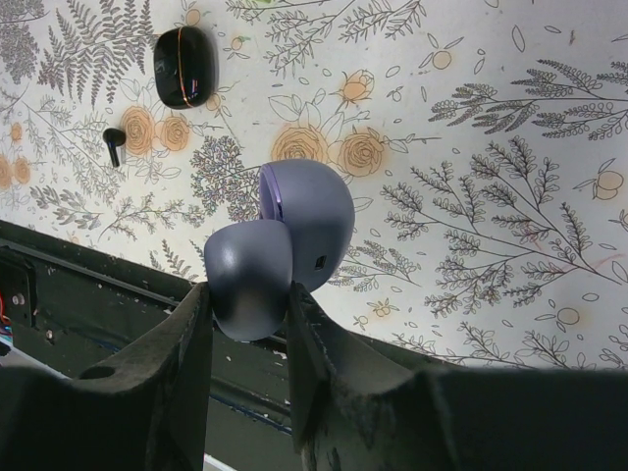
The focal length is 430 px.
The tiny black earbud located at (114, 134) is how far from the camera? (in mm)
346 mm
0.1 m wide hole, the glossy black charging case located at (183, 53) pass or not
yep
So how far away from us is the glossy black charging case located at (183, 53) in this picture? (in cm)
28.1 cm
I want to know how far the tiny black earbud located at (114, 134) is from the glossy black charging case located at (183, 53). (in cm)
10.1 cm
